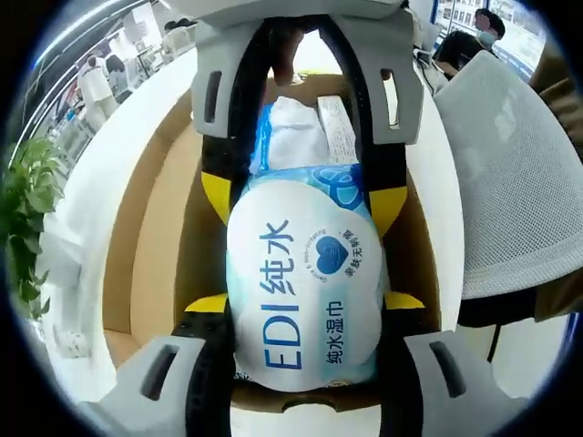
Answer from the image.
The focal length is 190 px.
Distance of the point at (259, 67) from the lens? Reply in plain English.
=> Looks like 0.073 metres.
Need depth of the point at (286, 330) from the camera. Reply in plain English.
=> About 0.075 metres.
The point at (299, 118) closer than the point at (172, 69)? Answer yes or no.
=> Yes.
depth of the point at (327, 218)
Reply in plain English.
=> 0.093 metres from the camera.
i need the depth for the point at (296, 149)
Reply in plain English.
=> It's about 0.160 metres away.
